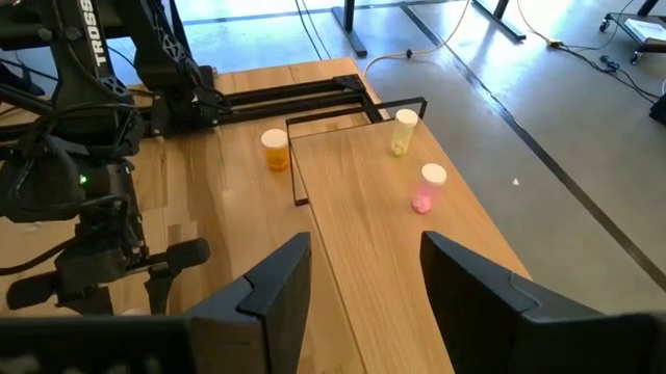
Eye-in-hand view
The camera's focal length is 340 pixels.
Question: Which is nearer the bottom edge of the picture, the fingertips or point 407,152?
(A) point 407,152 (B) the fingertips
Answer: (B)

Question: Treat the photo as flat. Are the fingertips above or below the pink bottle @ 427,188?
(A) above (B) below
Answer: (B)

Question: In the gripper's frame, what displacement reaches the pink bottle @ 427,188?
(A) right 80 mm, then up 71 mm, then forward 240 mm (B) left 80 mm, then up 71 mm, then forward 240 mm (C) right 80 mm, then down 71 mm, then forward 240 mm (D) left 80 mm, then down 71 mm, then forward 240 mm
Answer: (C)

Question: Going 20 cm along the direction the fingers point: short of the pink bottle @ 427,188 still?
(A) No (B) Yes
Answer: (B)

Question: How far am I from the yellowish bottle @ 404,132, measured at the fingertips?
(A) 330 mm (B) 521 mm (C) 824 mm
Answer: (A)

